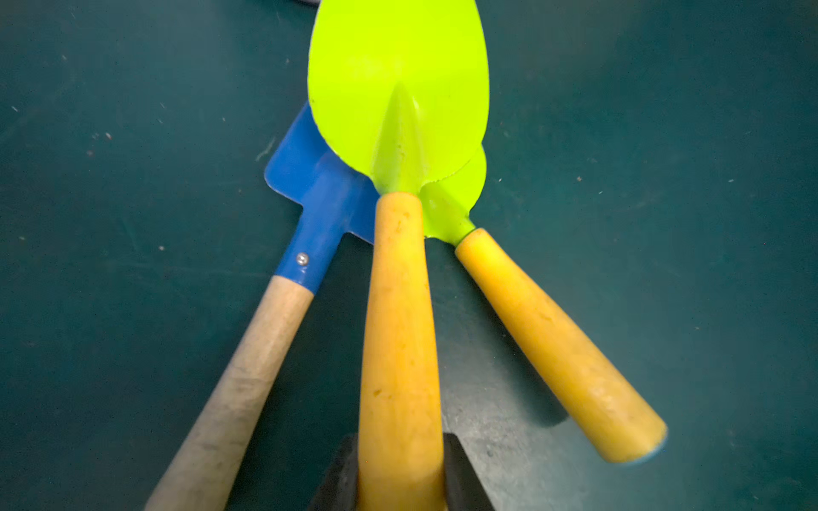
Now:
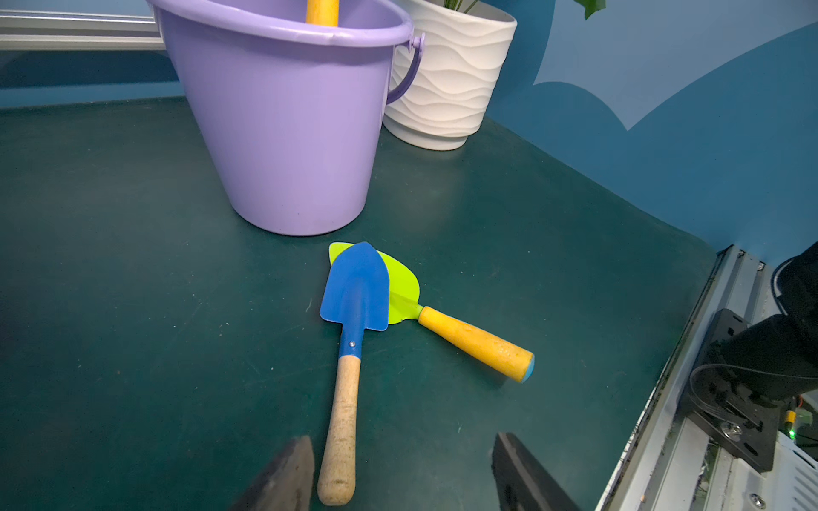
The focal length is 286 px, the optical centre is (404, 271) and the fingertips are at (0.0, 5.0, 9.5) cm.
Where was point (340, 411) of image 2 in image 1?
[229, 387]
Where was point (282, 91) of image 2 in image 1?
out of view
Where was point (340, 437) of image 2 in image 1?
[207, 441]
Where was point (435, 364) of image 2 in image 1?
[456, 340]
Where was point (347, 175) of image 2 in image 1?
out of view
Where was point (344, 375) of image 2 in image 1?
[264, 317]
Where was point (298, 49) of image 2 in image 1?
out of view
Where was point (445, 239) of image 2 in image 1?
[575, 100]
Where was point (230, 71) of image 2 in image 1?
out of view
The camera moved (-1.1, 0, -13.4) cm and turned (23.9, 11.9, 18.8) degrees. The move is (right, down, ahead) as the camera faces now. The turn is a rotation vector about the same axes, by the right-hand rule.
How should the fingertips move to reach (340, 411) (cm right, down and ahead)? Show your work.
Same point in image 1: (229, 387)
Lens distortion: small
Corrected for the turn = (229, 387) rotated by (-23.9, -11.9, -18.8) degrees = (134, 731)
Parallax in y = 731 - 411 = 320 px
Pixels from centre = 731 - 271 = 460 px
Depth = (focal length * move down - pixels from centre * move ahead) / parallax = (286 * 0 - 460 * (-13.4)) / 320 = (0 - (-6164)) / 320 = 6164 / 320 = 19.3 cm
Right of the camera ≈ -4.3 cm
Down from the camera ≈ 8.7 cm
From the fingertips = (right, down, depth) - fingertips = (-4.3, 8.7, 19.3) - (0.0, 5.0, 9.5) = (-4.3, 3.7, 9.8) cm
If I closed now, would that point be between the fingertips? no
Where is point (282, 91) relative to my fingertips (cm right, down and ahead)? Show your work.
Same point in image 1: out of view, so can't triangulate
Depth by eye ≈ 19.4 cm
Right of the camera ≈ -8.3 cm
Down from the camera ≈ -11.5 cm
From the fingertips = (right, down, depth) - fingertips = (-8.3, -11.5, 19.4) - (0.0, 5.0, 9.5) = (-8.3, -16.5, 9.9) cm
If I closed now, would that point be between the fingertips? no
